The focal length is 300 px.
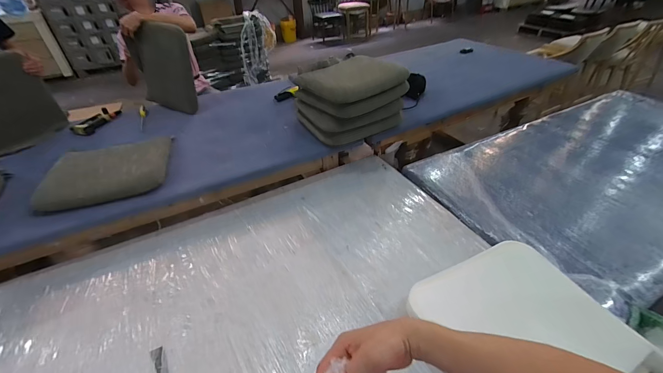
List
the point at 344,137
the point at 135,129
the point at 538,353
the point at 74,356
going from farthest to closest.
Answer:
1. the point at 135,129
2. the point at 344,137
3. the point at 74,356
4. the point at 538,353

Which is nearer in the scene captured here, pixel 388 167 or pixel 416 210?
pixel 416 210

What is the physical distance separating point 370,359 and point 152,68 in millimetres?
1875

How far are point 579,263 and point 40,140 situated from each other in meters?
2.432

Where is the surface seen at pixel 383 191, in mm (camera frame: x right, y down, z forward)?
(230, 20, 1335)

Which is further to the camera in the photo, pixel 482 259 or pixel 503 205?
pixel 503 205

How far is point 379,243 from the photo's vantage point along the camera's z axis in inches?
43.43

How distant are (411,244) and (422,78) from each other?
3.532ft

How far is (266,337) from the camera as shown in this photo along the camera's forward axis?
845mm

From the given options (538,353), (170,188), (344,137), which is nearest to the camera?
(538,353)

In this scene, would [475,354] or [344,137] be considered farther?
[344,137]

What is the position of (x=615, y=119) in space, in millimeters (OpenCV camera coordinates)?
(1863, -442, 1976)

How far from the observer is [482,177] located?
4.470 ft

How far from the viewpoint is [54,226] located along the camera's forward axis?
3.603 ft

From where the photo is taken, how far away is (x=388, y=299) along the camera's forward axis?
0.923 meters

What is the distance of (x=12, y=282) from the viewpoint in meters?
1.009

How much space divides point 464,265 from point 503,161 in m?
0.706

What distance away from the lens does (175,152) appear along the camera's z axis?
1373 millimetres

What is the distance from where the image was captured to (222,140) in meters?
1.497

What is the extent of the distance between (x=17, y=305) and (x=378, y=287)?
1135 mm

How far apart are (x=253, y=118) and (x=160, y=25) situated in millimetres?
606

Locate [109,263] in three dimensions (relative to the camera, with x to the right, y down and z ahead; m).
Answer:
(-0.795, 0.276, 1.080)

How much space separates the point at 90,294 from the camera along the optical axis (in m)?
0.987
